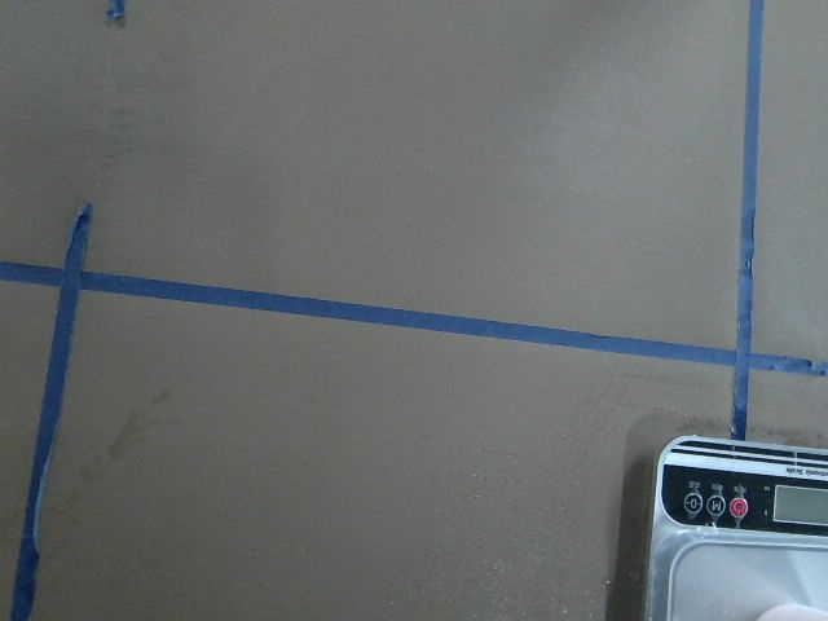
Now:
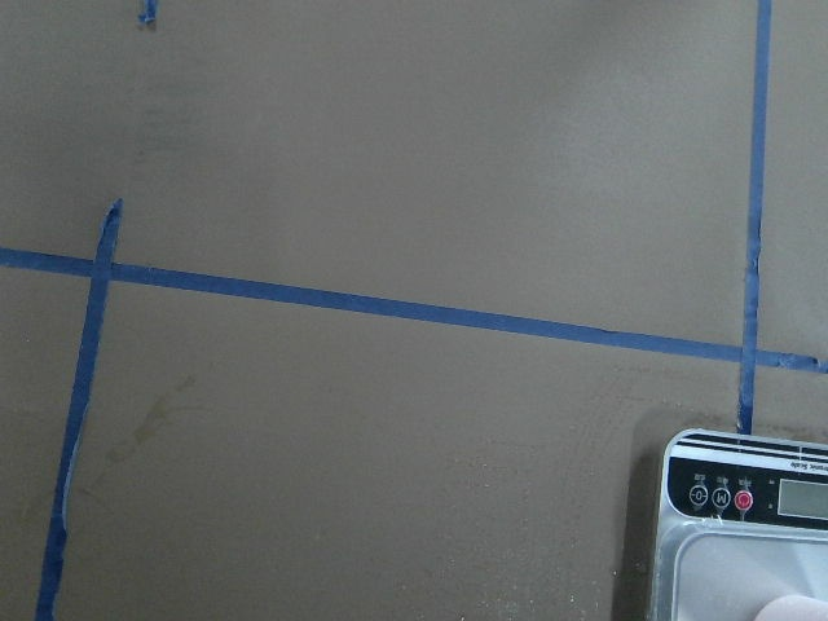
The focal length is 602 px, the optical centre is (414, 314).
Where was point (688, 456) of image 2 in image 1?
[683, 463]
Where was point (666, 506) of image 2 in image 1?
[661, 515]
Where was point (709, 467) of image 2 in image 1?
[703, 474]
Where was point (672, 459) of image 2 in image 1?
[666, 467]
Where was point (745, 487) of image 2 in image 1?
[740, 493]
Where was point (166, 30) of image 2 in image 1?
[137, 25]
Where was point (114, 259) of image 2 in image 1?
[84, 267]
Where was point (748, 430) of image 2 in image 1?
[742, 435]
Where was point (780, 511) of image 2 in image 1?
[775, 518]
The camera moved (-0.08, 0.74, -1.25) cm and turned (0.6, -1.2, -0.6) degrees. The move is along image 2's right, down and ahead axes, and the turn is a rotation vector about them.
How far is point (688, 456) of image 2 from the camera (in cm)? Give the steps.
In image 1: (683, 463)
Lens distortion: small
Without the rotation = (683, 463) rotated by (-0.6, 1.2, 0.6) degrees = (697, 474)
Parallax in y = 474 − 456 = 18 px
Pixels from centre = 474 − 314 = 160 px
Depth = (focal length × move down − pixels from centre × move ahead) / parallax = (602 × 0.74 − 160 × (-1.25)) / 18 = (445.48 − (-200)) / 18 = 645.48 / 18 = 35.9 cm
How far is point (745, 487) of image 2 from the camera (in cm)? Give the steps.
In image 1: (740, 493)
Lens distortion: small
Without the rotation = (740, 493) rotated by (-0.6, 1.2, 0.6) degrees = (756, 506)
Parallax in y = 506 − 487 = 19 px
Pixels from centre = 506 − 314 = 192 px
Depth = (focal length × move down − pixels from centre × move ahead) / parallax = (602 × 0.74 − 192 × (-1.25)) / 19 = (445.48 − (-240)) / 19 = 685.48 / 19 = 36.1 cm
